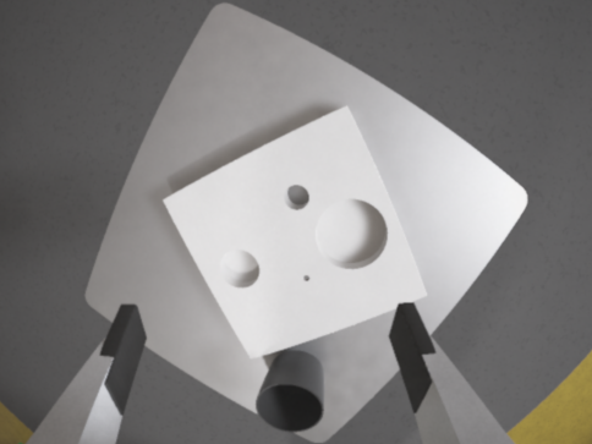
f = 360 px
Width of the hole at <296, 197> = 2 cm
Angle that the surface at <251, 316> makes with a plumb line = 90 deg
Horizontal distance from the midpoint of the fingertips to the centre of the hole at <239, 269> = 6 cm
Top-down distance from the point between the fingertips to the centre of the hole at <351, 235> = 3 cm
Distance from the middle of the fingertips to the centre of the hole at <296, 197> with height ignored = 2 cm
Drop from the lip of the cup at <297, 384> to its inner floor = 5 cm
